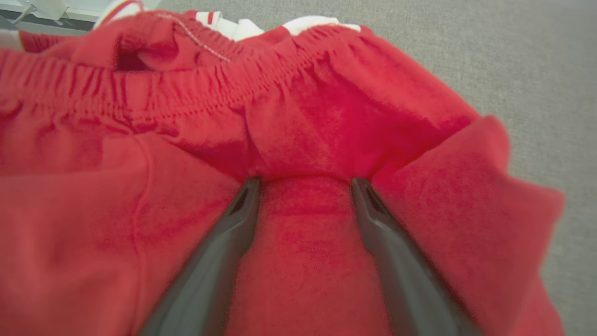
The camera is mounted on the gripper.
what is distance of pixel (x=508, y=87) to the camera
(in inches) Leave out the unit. 4.5
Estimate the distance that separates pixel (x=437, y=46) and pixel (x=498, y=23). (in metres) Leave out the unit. 0.051
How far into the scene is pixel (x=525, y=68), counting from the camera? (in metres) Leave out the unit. 0.119
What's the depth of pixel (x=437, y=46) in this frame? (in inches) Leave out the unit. 4.9
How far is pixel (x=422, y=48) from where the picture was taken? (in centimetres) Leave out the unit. 12.3
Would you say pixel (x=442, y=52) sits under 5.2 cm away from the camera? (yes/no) no
